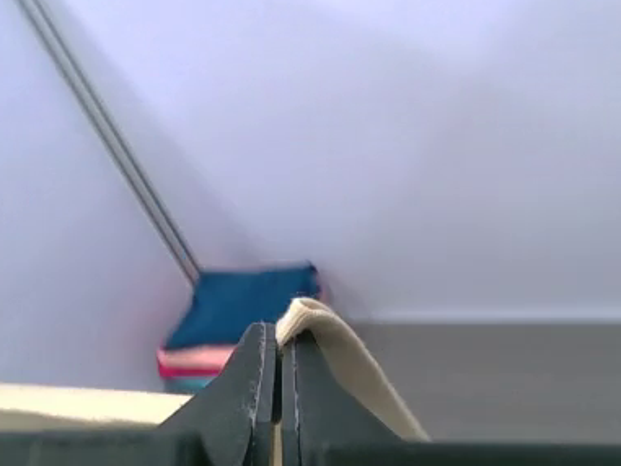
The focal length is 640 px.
camera to pixel (x=439, y=312) longer than camera to pixel (x=416, y=118)?
Yes

camera to pixel (x=378, y=295) longer than camera to pixel (x=561, y=134)?
Yes

camera to pixel (x=422, y=54) longer than camera to pixel (x=276, y=118)?
No

